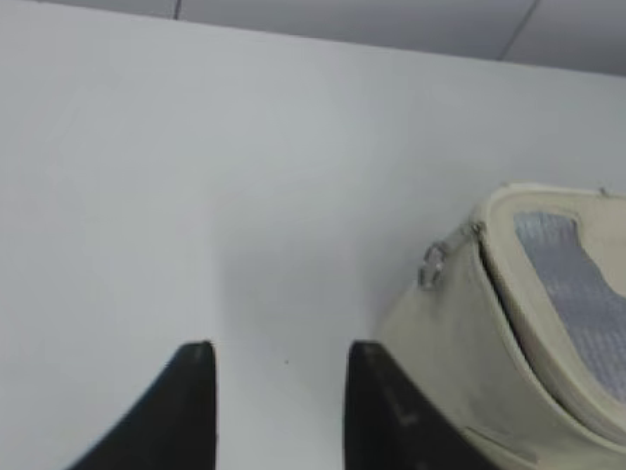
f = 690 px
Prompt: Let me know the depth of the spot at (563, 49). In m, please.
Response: 0.865

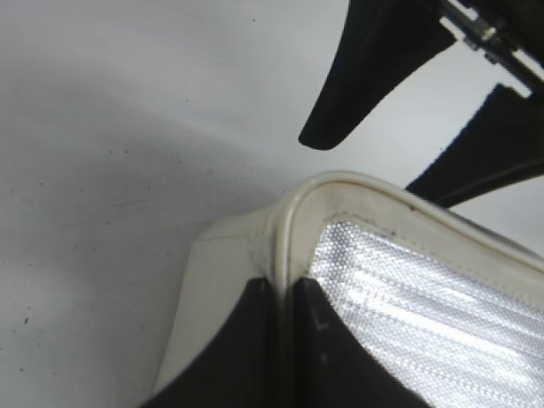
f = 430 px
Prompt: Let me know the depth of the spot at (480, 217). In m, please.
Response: 0.322

